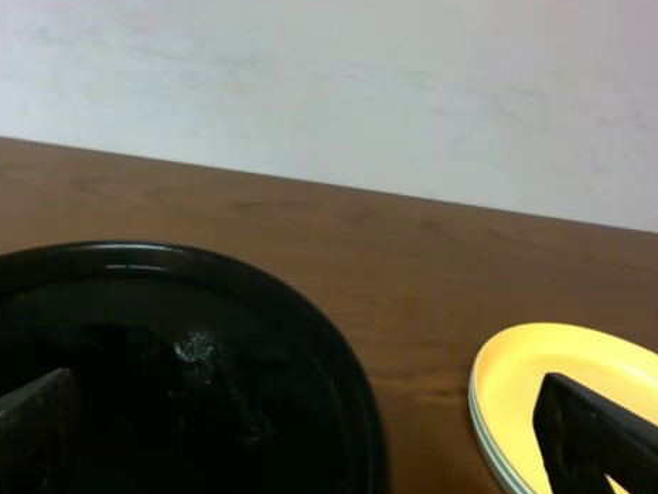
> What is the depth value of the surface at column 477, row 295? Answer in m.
~0.446 m.
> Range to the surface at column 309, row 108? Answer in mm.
~571 mm.
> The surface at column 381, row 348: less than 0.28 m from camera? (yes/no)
No.
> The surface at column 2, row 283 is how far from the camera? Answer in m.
~0.343 m.
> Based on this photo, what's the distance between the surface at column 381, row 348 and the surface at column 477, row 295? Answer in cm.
~13.6 cm.
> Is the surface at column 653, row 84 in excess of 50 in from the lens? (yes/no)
No.
